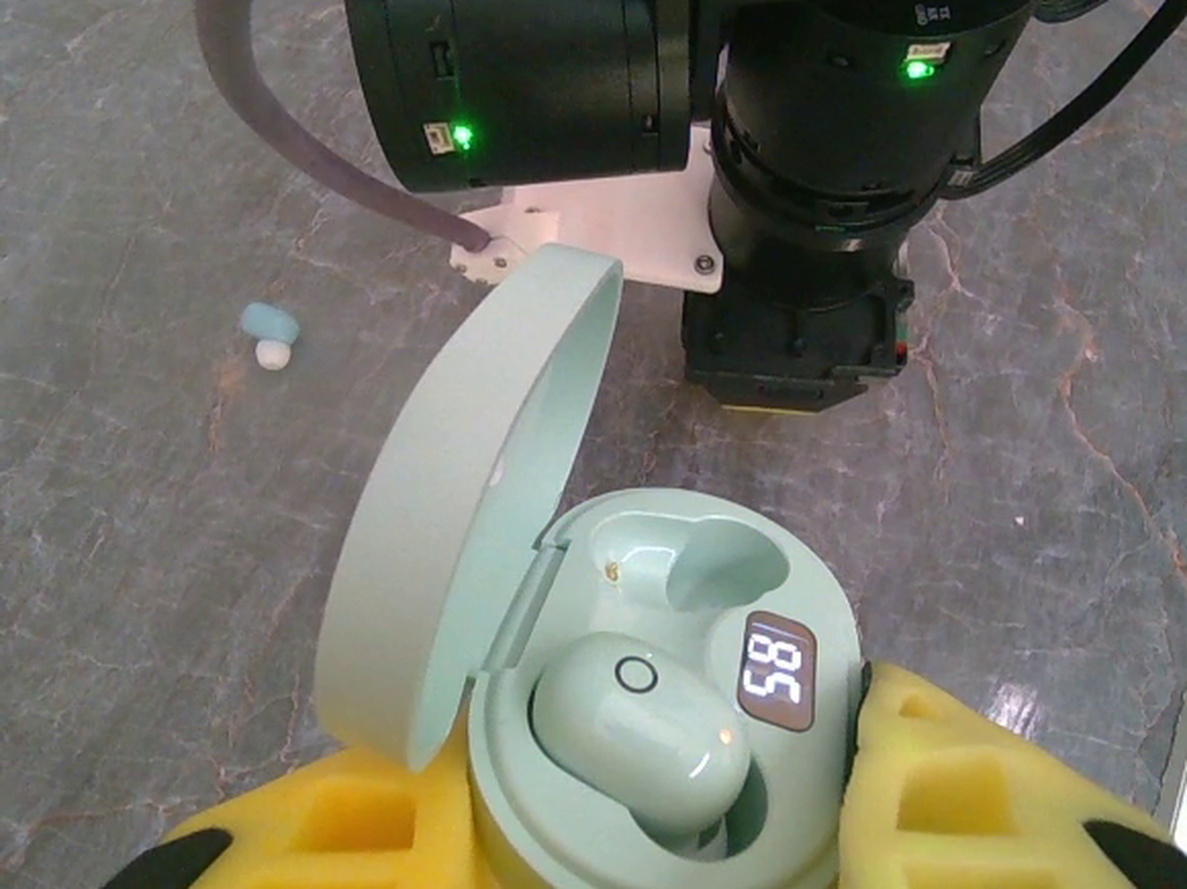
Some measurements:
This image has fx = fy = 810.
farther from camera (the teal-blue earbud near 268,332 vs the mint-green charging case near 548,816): the teal-blue earbud
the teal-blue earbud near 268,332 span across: 0.020 meters
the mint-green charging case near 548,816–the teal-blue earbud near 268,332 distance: 0.278 meters
